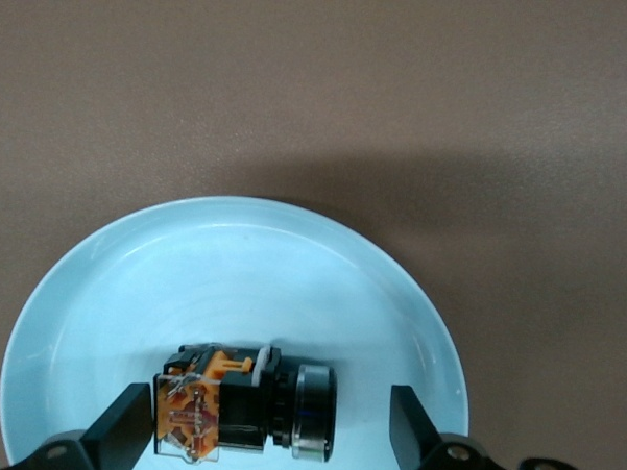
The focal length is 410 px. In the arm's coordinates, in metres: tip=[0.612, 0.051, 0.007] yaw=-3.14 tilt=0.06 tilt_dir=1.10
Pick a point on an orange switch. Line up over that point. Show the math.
Orange switch: at (244, 405)
Where the gripper would land: (271, 407)
Gap right in the image ≈ -0.007 m
Gap up in the image ≈ 0.011 m
Image right, in the arm's axes = (cos(yaw), sin(yaw)) = (cos(-3.14), sin(-3.14)) = (-1.000, -0.002)
Image up, in the arm's axes = (-sin(yaw), cos(yaw)) = (0.002, -1.000)
Move = gap right × image right + gap up × image up = -0.007 × (-1.000, -0.002) + 0.011 × (0.002, -1.000) = (0.007, -0.011) m
Target = tip + move = (0.612, 0.051) + (0.007, -0.011) = (0.619, 0.040) m
Distance to move = √(0.007² + (-0.011)²) = 0.013 m
Already lined up (within 0.02 m)? 0.013 < 0.02, so yes
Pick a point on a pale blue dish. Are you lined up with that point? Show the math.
Pale blue dish: at (85, 302)
Where the gripper would land: (271, 407)
Gap right in the image ≈ -0.074 m
Gap up in the image ≈ 0.043 m
Image right, in the arm's axes = (cos(yaw), sin(yaw)) = (cos(-3.14), sin(-3.14)) = (-1.000, -0.002)
Image up, in the arm's axes = (-sin(yaw), cos(yaw)) = (0.002, -1.000)
Move = gap right × image right + gap up × image up = -0.074 × (-1.000, -0.002) + 0.043 × (0.002, -1.000) = (0.074, -0.043) m
Target = tip + move = (0.612, 0.051) + (0.074, -0.043) = (0.686, 0.008) m
Distance to move = √(0.074² + (-0.043)²) = 0.086 m
Lined up (within 0.02 m)? 0.086 ≥ 0.02, so no
